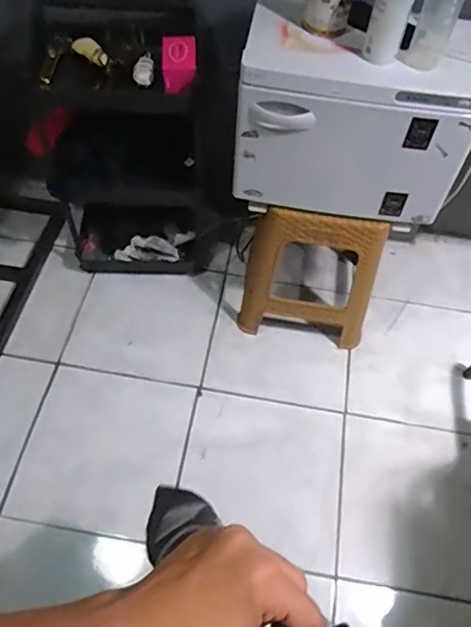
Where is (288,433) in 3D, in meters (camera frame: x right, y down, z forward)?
(0.141, 0.319, 1.397)

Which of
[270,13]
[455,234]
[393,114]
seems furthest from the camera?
[455,234]

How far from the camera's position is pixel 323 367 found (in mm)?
1476

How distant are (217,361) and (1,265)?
2.446 feet

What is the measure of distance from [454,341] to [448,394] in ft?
0.578

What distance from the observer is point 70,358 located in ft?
4.781

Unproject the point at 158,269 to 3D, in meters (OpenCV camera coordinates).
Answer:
(-0.230, -0.132, 1.559)

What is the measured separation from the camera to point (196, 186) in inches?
55.92

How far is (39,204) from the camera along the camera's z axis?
1.708 m

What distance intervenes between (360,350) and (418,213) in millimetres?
521

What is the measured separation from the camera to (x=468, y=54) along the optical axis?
0.984 meters

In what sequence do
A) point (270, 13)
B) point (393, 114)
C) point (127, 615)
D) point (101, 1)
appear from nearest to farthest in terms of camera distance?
point (127, 615) → point (393, 114) → point (270, 13) → point (101, 1)

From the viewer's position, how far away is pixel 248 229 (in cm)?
162.9

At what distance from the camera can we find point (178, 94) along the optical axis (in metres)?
1.141

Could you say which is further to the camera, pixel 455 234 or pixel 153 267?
pixel 455 234

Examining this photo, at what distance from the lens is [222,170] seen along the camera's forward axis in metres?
1.405

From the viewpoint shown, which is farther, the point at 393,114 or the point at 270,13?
the point at 270,13

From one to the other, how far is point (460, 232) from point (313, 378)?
74.7 centimetres

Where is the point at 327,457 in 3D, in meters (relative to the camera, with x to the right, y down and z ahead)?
(0.237, 0.371, 1.353)

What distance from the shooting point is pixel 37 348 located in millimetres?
1473

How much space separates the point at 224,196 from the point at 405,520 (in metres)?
0.996

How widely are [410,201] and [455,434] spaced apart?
67.1cm

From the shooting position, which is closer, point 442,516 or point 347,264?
point 442,516
